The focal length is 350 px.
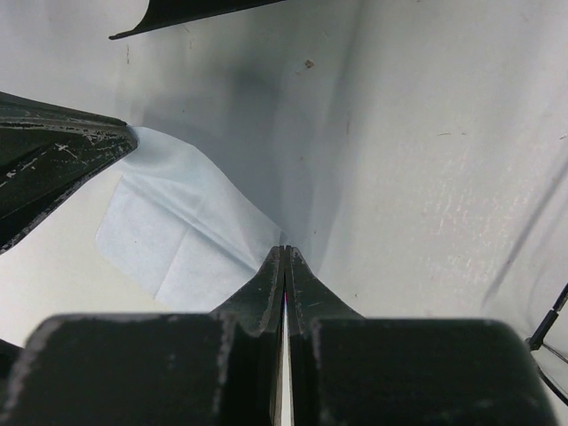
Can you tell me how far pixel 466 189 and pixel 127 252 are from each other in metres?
0.209

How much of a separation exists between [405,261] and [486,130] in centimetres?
7.6

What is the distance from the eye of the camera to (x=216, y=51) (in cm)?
18.6

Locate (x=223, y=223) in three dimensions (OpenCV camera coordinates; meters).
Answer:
(-0.038, 0.005, 0.204)

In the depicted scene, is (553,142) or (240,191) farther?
(240,191)

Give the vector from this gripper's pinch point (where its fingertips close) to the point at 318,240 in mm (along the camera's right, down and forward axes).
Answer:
(18, -3, 47)

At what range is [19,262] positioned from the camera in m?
0.261

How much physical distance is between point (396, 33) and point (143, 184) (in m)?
0.165

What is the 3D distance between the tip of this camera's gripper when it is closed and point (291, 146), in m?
0.066

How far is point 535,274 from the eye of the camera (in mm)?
171

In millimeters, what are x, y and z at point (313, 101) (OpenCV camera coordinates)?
(13, -59, 180)

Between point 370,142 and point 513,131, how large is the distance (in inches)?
2.56

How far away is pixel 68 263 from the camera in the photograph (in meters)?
0.248

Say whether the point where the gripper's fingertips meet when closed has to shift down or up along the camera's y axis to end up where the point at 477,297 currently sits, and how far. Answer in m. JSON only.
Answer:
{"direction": "down", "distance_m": 0.026}

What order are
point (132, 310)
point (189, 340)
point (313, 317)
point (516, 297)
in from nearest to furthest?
point (189, 340), point (313, 317), point (516, 297), point (132, 310)

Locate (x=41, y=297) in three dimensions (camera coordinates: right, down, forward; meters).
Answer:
(-0.189, 0.063, 0.263)

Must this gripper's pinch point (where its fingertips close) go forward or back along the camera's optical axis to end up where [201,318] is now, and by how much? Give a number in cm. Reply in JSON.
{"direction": "back", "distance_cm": 11.5}

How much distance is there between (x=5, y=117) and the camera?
0.126 metres

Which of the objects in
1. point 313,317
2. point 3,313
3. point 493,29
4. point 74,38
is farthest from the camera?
point 3,313

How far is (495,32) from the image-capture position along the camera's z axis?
0.153 m

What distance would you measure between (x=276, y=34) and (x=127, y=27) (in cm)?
8.9

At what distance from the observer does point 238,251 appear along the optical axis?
208mm

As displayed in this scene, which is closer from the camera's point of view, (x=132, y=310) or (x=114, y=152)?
(x=114, y=152)

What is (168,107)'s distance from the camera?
0.201 metres

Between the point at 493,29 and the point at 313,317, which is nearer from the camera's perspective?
the point at 313,317

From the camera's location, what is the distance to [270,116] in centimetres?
18.7

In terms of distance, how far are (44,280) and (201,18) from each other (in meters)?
0.219
